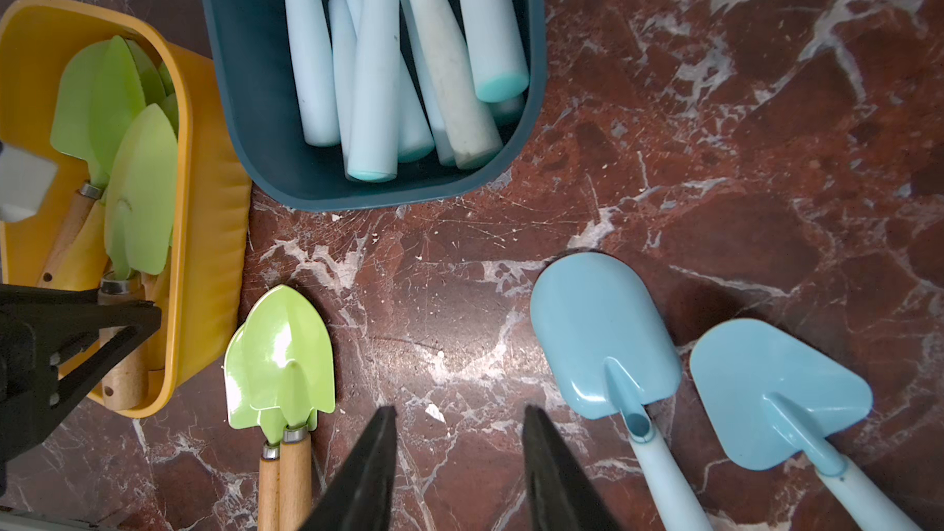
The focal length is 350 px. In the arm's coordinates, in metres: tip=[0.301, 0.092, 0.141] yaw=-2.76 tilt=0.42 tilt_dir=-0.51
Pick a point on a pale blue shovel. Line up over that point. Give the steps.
Pale blue shovel: pixel (598, 324)
Where the gripper would land: (518, 273)
Offset right in the image ~ 0.049 m
Offset up in the image ~ -0.021 m
Image right, in the arm's axes = (cos(yaw), sin(yaw)) = (cos(-2.76), sin(-2.76)) = (-0.928, -0.372)
Image up, in the arm's axes = (-sin(yaw), cos(yaw)) = (0.372, -0.928)
Move = offset right * image right + offset up * image up = 0.049 * (-0.928, -0.372) + (-0.021) * (0.372, -0.928) = (-0.053, 0.001) m
New position = tip + move = (0.301, 0.092) + (-0.053, 0.001) = (0.248, 0.093) m
Distance to move = sqrt((-0.053)**2 + 0.001**2) = 0.053 m
Lined up before the move (within 0.02 m)? 0.053 >= 0.02, so no
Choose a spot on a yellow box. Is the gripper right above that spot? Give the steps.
Yellow box: pixel (48, 27)
Where the gripper would land: (518, 273)
Offset right in the image ~ -0.293 m
Offset up in the image ~ 0.142 m
Image right, in the arm's axes = (cos(yaw), sin(yaw)) = (cos(-2.76), sin(-2.76)) = (-0.928, -0.372)
Image up, in the arm's axes = (-sin(yaw), cos(yaw)) = (0.372, -0.928)
Move = offset right * image right + offset up * image up = -0.293 * (-0.928, -0.372) + 0.142 * (0.372, -0.928) = (0.325, -0.023) m
New position = tip + move = (0.301, 0.092) + (0.325, -0.023) = (0.626, 0.069) m
Distance to move = sqrt(0.325**2 + (-0.023)**2) = 0.326 m
Lined up (within 0.02 m)? 0.326 >= 0.02, so no
